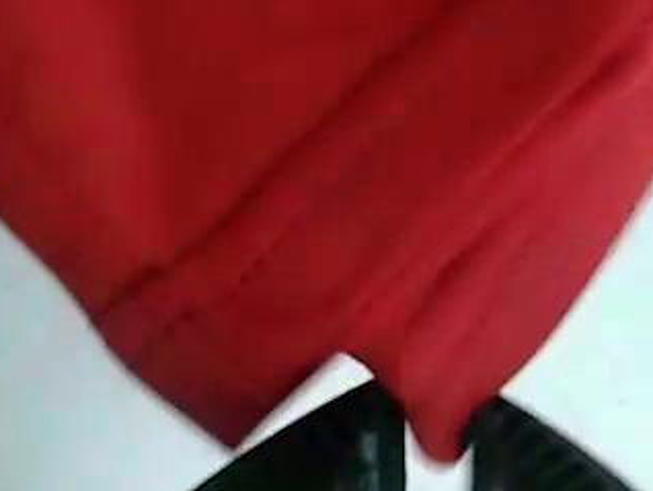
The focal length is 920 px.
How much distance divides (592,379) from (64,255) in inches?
3.62

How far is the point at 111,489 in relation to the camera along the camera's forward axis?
18.1 centimetres

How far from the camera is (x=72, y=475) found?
18.1 centimetres

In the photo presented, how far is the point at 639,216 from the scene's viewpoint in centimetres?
14.9

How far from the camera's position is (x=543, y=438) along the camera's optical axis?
4.67 inches

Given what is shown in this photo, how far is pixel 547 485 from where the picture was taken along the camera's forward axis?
0.355ft

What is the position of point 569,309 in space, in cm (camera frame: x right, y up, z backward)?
(4.1, -1.1, -15.2)

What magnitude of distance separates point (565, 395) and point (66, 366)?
0.293 feet

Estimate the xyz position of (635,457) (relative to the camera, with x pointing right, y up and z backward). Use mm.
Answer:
(57, -39, -165)

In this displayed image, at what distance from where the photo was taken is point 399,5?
0.139 m

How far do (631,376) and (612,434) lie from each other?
0.012 meters

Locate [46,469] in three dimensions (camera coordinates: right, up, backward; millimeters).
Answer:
(-52, -42, -181)

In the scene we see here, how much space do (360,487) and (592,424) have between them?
0.199ft

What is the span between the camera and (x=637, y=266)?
0.152m

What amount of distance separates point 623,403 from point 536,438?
50 millimetres

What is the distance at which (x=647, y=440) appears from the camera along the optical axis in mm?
163

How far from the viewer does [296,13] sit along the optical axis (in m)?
0.141

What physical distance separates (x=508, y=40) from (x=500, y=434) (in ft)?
0.187
